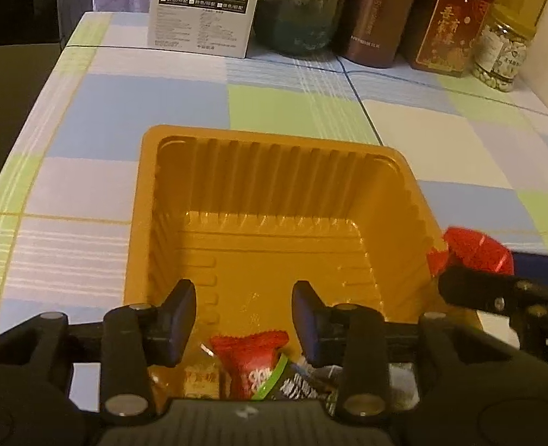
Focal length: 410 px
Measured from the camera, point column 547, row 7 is 60.6 cm away.
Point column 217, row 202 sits 32.0 cm from the camera.
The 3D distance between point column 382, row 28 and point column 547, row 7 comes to 44.7 cm.
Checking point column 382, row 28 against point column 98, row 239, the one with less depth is point column 98, row 239.
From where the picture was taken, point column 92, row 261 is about 27.2 cm away.
